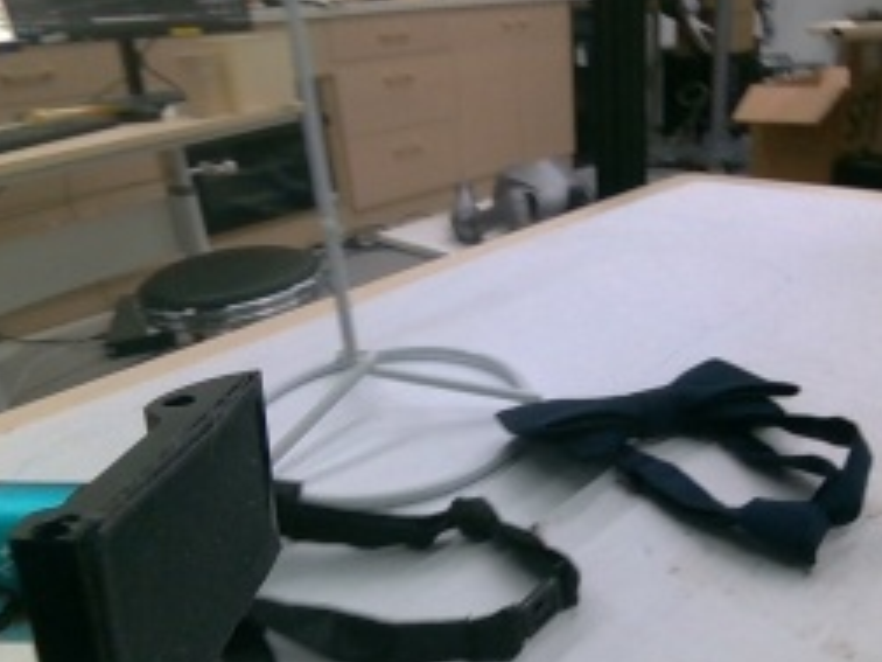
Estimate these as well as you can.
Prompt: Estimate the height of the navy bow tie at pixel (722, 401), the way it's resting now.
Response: 0.025 meters

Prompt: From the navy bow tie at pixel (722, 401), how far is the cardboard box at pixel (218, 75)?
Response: 1.498 meters

